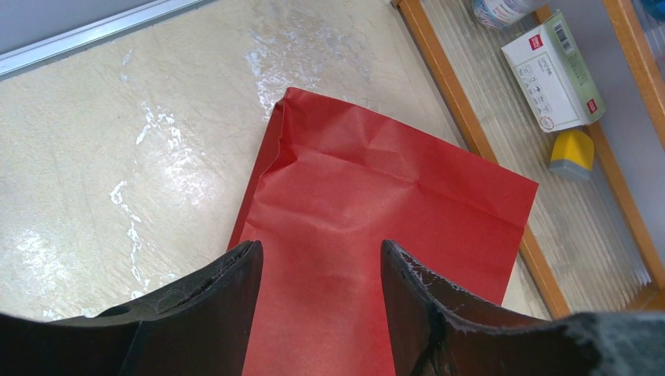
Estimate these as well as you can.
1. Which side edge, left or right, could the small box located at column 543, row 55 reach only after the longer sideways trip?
Left
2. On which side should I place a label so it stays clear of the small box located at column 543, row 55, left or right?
Left
